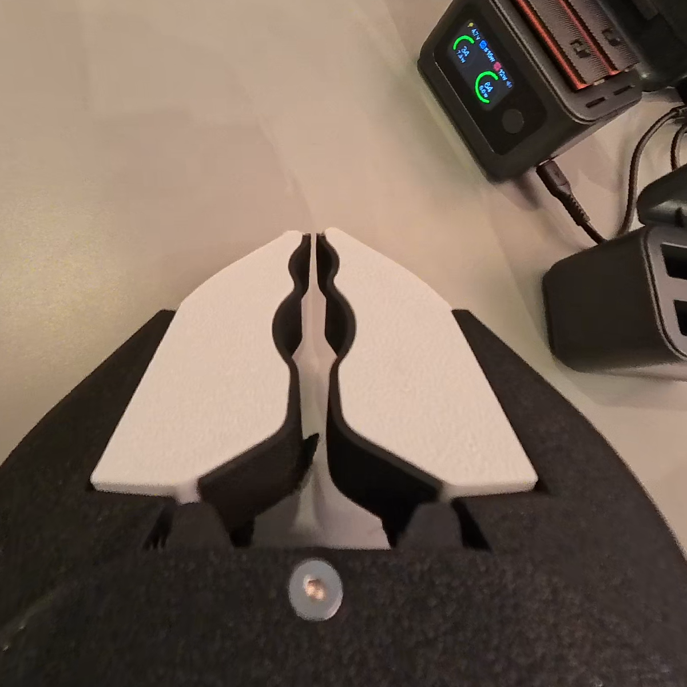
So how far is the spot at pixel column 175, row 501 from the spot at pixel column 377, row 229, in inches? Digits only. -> 5.5
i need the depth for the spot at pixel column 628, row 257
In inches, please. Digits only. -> 6.4
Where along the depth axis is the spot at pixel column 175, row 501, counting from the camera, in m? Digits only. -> 0.066
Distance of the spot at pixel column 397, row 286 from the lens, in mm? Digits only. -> 103
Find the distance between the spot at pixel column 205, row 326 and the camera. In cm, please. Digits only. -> 9.1
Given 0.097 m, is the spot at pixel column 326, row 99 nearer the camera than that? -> no
